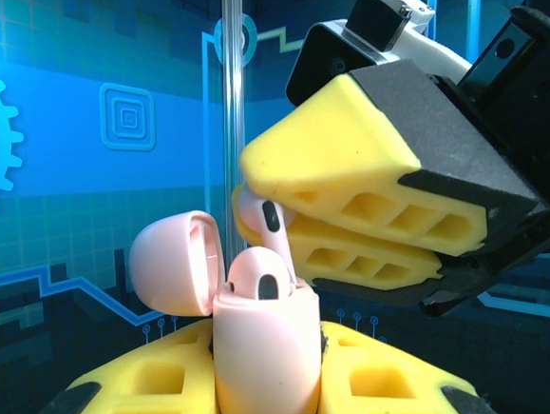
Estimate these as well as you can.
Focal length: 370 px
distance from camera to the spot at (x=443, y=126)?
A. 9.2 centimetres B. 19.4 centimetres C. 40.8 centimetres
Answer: A.
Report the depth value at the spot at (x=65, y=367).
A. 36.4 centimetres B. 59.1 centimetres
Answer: B.
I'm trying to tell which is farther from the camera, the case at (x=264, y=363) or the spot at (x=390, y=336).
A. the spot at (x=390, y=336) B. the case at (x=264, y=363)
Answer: A.
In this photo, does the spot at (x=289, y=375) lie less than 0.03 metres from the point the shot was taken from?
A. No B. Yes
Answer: A.
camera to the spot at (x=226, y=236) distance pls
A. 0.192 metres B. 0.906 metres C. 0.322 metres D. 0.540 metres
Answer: B.
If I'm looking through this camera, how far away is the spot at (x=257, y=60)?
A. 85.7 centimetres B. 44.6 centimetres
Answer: A.
